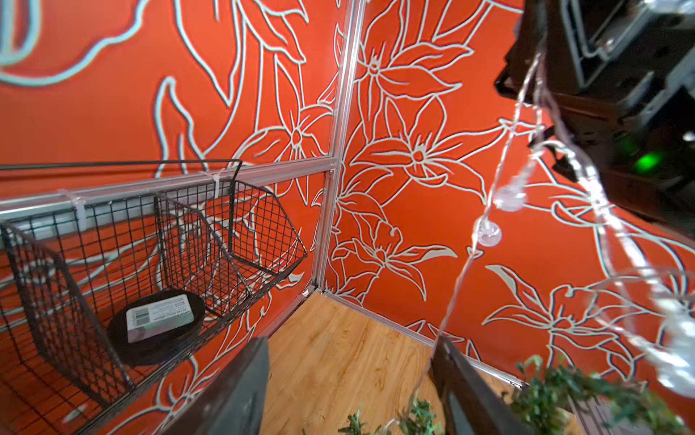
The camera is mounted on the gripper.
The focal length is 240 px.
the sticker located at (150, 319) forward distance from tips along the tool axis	11.8 centimetres
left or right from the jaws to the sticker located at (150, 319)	Left
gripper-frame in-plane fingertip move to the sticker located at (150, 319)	Left 21.1 centimetres, down 12.3 centimetres
